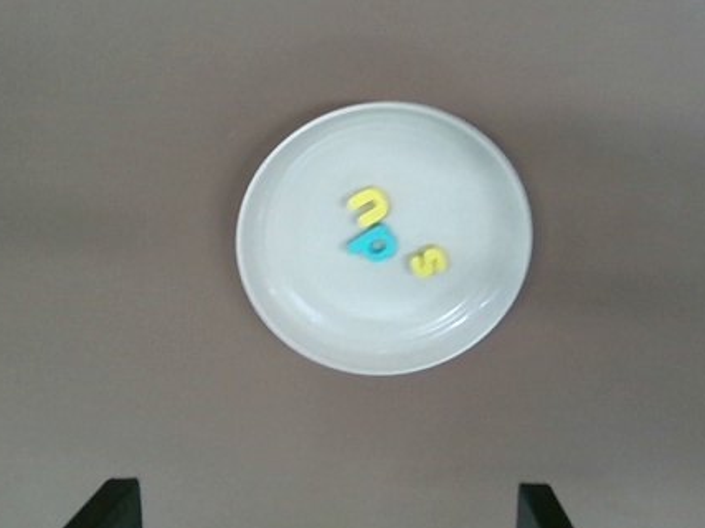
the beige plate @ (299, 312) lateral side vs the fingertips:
Left
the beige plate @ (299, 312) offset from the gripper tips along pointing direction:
30.1 cm
